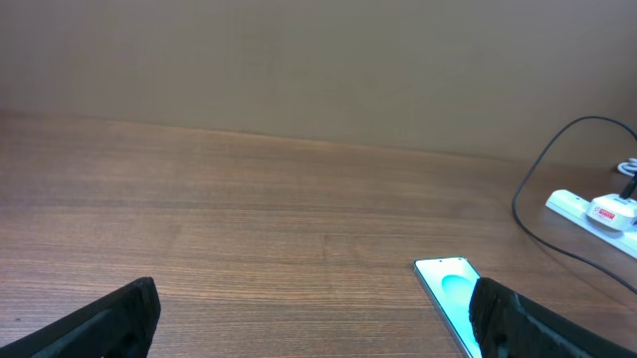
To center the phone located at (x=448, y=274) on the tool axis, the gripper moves 14.1 centimeters right and 17.5 centimeters down.
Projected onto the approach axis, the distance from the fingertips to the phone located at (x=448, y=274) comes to 19.9 centimeters.
